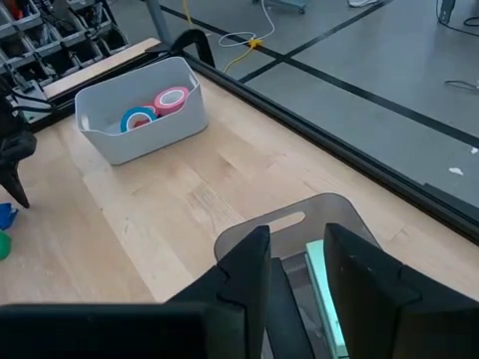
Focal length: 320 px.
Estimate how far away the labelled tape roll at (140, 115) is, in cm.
51.2
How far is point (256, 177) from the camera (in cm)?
46.3
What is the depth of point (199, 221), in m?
0.426
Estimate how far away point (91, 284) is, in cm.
38.8
